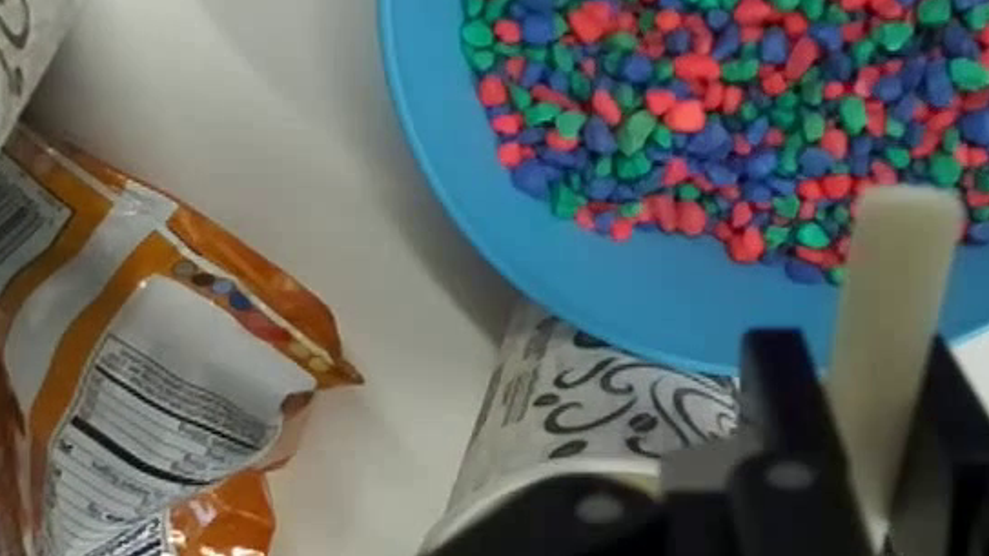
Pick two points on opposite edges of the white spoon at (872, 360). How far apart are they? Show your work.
Real size: about 1.1 cm
Opposite edges: (833, 350), (923, 373)
Size in the image = sqrt((923 - 833)^2 + (373 - 350)^2) = 93 px
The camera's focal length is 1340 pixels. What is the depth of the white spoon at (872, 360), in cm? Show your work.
Distance = focal length * real size / size in the image = 1340 * 1.1 / 93 = 15.8 cm
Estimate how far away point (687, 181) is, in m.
0.330
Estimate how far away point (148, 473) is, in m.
0.337
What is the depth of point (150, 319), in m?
0.336
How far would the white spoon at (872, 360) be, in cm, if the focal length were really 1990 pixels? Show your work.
Distance = focal length * real size / size in the image = 1990 * 1.1 / 93 = 23.5 cm
